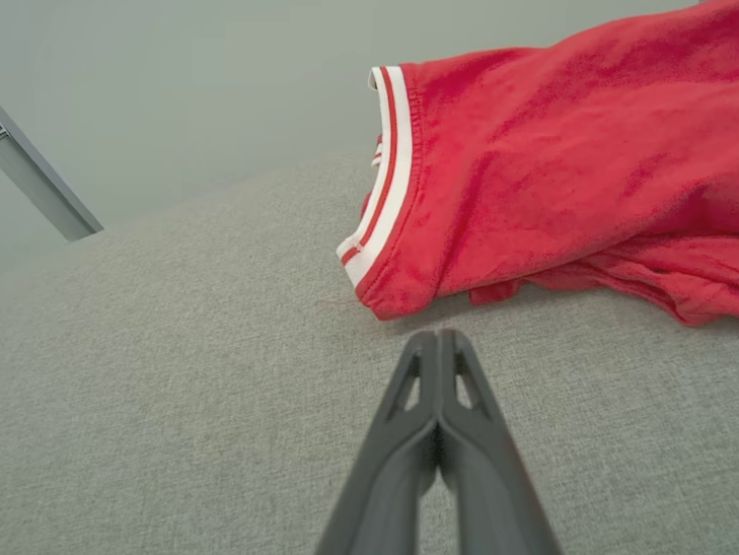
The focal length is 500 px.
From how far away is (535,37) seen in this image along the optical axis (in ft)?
2.069

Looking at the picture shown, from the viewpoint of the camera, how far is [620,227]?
18.4 centimetres

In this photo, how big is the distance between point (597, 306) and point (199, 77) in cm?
64.2

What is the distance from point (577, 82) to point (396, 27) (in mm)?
478

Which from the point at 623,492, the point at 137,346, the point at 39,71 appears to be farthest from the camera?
the point at 39,71

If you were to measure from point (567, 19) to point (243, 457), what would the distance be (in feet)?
2.099

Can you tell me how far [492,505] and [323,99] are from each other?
69.3cm

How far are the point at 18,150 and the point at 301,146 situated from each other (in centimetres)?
40.1

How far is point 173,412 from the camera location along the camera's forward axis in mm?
241

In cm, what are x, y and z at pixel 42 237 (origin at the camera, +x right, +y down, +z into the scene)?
(-51.8, -6.2, 84.4)

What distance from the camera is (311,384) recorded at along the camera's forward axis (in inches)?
8.79

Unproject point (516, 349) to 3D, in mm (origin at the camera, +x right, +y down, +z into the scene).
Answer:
(61, 30, 200)

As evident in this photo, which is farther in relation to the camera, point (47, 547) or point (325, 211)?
point (325, 211)

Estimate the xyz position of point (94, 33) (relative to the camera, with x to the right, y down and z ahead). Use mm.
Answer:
(-338, -301, 660)

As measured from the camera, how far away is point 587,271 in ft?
0.659

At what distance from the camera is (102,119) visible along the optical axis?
730mm

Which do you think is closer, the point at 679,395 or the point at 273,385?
the point at 679,395

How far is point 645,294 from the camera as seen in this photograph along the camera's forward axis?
190 mm

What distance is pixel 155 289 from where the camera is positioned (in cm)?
33.2

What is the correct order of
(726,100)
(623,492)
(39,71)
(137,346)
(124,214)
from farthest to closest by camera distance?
(124,214) → (39,71) → (137,346) → (726,100) → (623,492)

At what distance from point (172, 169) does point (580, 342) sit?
0.716 meters

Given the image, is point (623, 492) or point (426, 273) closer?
point (623, 492)

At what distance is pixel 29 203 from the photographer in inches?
31.75
